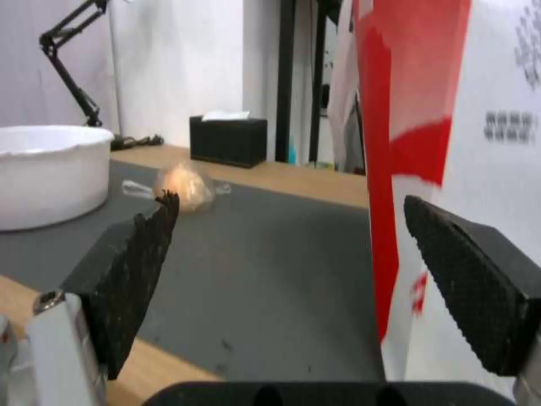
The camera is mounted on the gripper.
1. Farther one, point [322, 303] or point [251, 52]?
Point [251, 52].
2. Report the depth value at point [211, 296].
316 mm.
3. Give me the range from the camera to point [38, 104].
1118 mm.
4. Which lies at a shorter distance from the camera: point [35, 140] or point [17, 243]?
Point [17, 243].
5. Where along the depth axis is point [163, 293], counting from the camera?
315 mm.
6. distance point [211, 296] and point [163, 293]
56 mm.
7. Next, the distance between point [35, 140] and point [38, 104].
798 mm.
